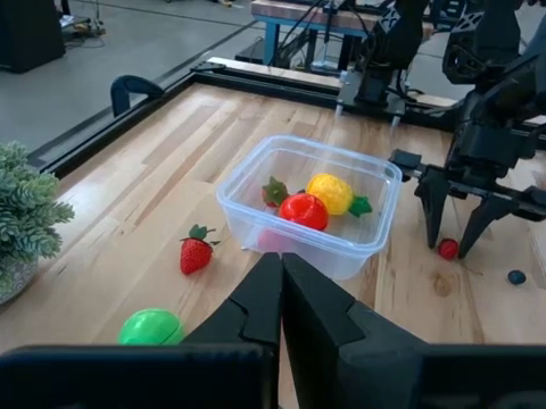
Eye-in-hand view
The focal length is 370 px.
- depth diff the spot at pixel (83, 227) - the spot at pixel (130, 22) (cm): -413.2
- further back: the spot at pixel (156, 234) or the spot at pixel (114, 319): spot at pixel (156, 234)
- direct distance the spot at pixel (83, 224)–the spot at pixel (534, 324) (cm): 47.2
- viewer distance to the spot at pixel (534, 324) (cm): 35.9
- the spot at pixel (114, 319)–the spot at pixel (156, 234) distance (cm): 11.2
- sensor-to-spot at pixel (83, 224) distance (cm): 40.3
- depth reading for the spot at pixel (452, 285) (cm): 38.9
